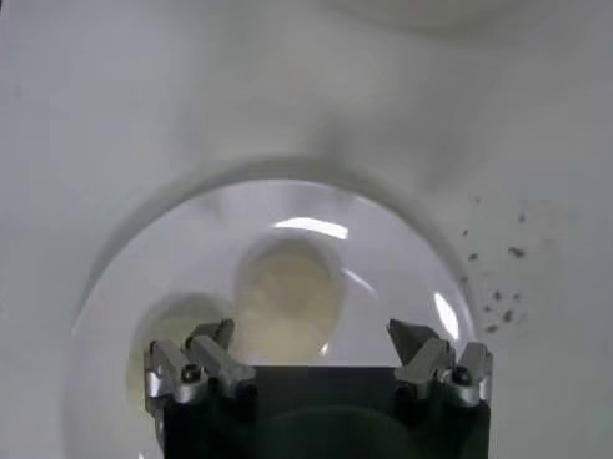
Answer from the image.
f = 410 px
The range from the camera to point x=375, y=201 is 34.4 cm.
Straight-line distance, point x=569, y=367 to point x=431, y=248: 17.8 cm.
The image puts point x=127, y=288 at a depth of 29.7 cm.
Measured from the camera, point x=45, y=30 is 30.5 cm away.
